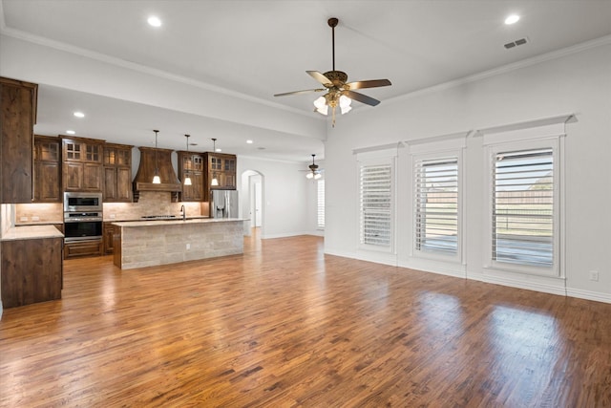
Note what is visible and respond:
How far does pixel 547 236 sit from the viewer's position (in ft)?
14.3

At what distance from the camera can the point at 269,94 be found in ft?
18.8

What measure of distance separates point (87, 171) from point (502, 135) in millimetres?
8907

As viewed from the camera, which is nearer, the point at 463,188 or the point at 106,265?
the point at 463,188

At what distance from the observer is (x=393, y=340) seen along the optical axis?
9.60 feet

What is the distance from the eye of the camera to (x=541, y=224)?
4.40 meters

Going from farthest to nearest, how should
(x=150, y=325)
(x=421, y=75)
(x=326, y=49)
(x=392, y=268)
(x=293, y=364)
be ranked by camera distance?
(x=392, y=268) > (x=421, y=75) > (x=326, y=49) > (x=150, y=325) > (x=293, y=364)

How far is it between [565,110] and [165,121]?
634cm

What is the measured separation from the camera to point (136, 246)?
20.5ft

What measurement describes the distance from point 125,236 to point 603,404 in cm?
693

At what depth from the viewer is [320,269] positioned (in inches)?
231

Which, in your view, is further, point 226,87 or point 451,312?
point 226,87

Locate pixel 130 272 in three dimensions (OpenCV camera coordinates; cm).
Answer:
(-327, 128, 578)

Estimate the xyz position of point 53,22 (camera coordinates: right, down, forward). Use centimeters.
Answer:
(-279, -201, 344)

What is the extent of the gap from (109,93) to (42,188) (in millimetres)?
4589

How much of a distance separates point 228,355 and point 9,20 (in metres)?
4.28

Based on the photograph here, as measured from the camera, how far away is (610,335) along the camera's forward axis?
9.84ft

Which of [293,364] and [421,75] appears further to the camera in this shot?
[421,75]

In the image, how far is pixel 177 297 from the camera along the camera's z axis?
4.24 m

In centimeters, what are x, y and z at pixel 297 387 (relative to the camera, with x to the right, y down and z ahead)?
(-6, 130, 220)

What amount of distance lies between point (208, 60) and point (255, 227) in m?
10.5

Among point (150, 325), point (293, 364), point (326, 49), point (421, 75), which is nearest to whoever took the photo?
point (293, 364)

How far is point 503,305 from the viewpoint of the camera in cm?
390
